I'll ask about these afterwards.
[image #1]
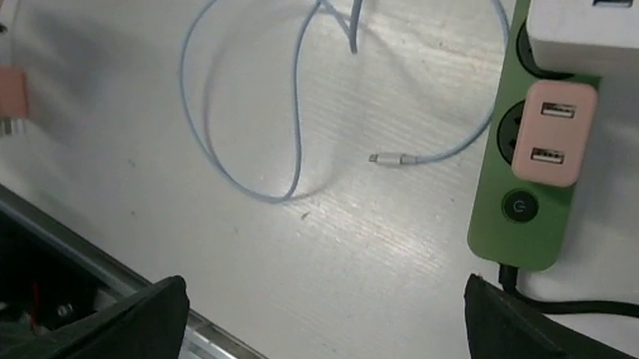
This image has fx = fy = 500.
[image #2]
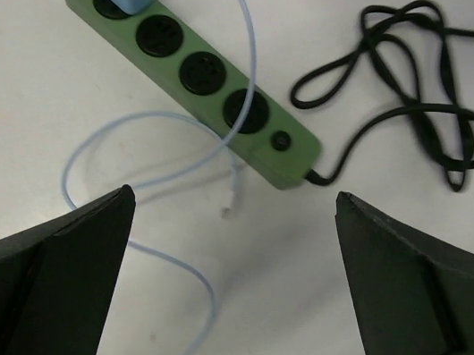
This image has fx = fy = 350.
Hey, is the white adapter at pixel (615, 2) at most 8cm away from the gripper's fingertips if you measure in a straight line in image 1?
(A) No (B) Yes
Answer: (A) No
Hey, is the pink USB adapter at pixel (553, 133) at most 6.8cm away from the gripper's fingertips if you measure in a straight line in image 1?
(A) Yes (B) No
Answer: (B) No
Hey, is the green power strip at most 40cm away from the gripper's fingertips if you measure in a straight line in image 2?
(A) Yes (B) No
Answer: (A) Yes
